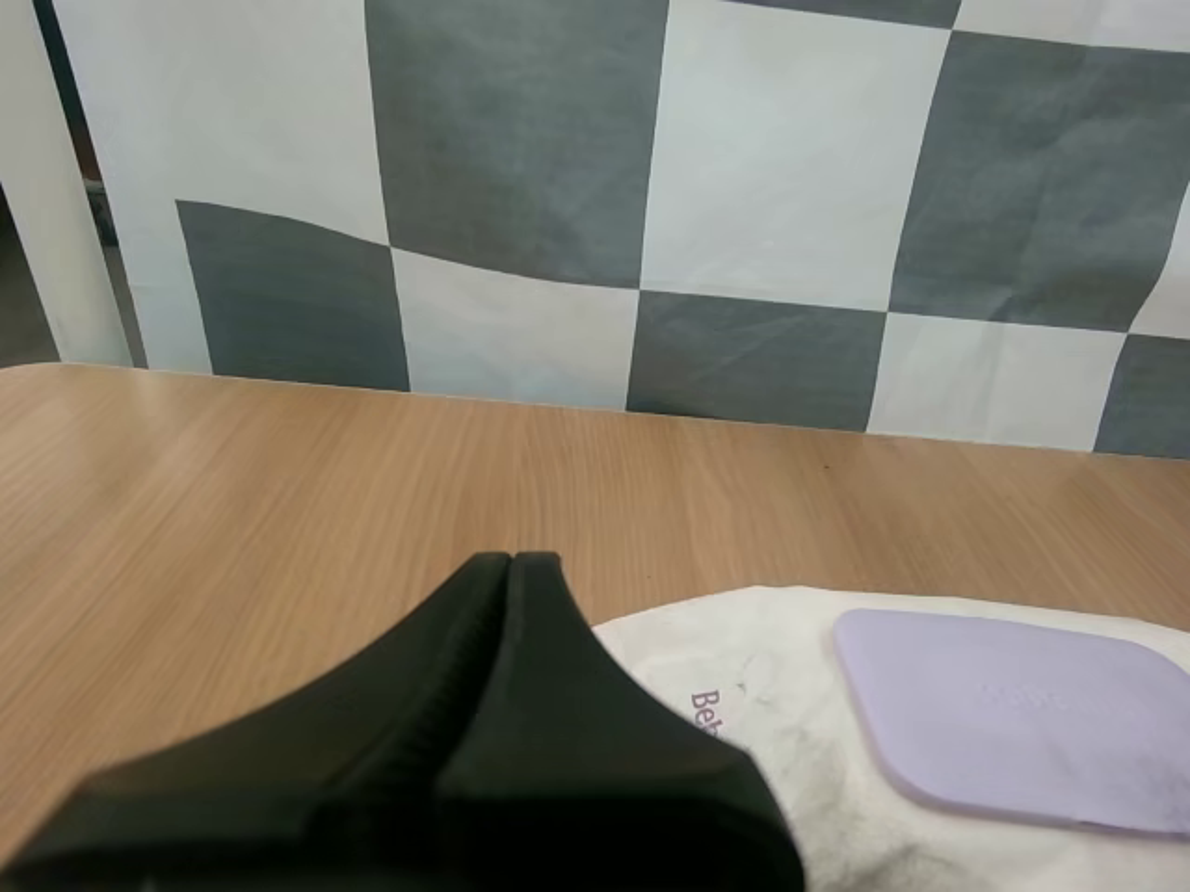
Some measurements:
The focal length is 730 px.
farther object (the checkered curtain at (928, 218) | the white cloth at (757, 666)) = The checkered curtain.
